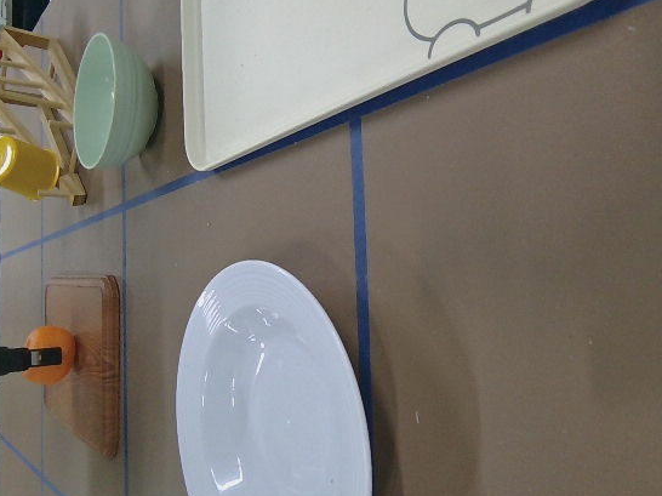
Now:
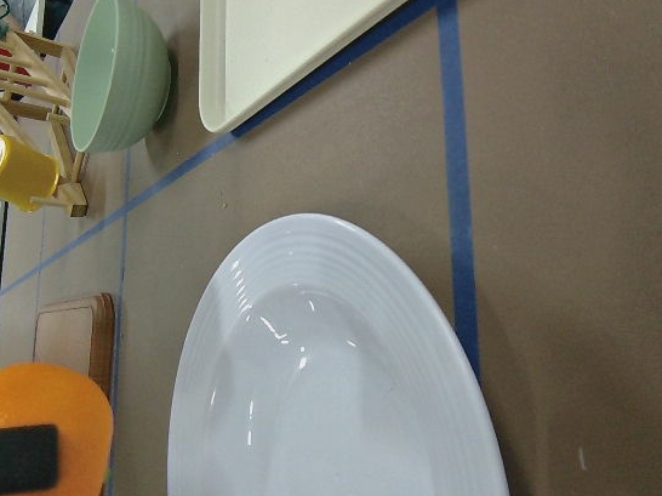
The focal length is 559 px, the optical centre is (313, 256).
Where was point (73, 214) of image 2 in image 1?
[75, 203]
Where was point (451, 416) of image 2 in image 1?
[344, 397]
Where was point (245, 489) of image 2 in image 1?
[231, 433]
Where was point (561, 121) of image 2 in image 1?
[413, 222]
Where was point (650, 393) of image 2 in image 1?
[447, 384]
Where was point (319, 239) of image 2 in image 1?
[273, 280]
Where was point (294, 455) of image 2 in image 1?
[262, 411]
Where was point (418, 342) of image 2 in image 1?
[328, 354]
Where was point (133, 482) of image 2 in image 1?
[145, 426]
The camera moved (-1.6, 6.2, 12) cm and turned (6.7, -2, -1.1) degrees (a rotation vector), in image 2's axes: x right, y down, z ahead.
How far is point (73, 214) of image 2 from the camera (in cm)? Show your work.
In image 1: (75, 203)
Lens distortion: small
With the camera's turn undone = (75, 203) rotated by (-6.7, 2, 1.1) degrees = (99, 265)
Shift in y = 265 − 214 = 51 px
Pixels from centre = 265 − 256 = 9 px
Depth = (focal length × move down − pixels from centre × move ahead) ÷ shift = (559 × 6.2 − 9 × 12) ÷ 51 = (3465.8 − 108) ÷ 51 = 3357.8 ÷ 51 = 65.8 cm
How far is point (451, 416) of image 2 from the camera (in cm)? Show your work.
In image 1: (344, 397)
Lens distortion: small
With the camera's turn undone = (344, 397) rotated by (-6.7, 2, 1.1) degrees = (362, 470)
Shift in x = 362 − 451 = -89 px
Pixels from centre = 362 − 313 = 49 px
Depth = (focal length × move right − pixels from centre × move ahead) ÷ shift = (559 × (-1.6) − 49 × 12) ÷ (-89) = (-894.4 − 588) ÷ (-89) = -1482.4 ÷ (-89) = 16.7 cm
